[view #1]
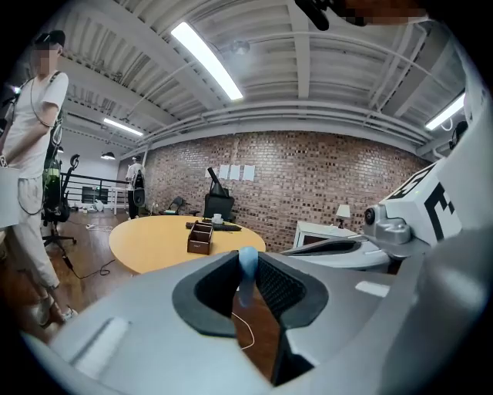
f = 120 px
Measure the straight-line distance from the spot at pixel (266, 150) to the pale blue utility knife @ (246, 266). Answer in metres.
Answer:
2.25 meters
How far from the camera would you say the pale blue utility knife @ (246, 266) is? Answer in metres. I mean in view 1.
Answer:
0.10 meters
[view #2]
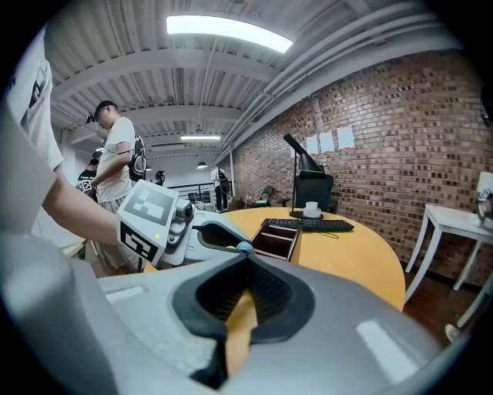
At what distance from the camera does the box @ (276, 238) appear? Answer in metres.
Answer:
0.27 meters
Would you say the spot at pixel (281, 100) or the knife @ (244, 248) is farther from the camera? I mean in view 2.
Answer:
the spot at pixel (281, 100)
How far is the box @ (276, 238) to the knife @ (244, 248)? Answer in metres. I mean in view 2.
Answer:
0.13 meters
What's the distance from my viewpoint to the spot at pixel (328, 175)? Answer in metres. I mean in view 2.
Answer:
1.28 meters
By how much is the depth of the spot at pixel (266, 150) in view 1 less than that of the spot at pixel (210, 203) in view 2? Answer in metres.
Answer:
2.20 meters
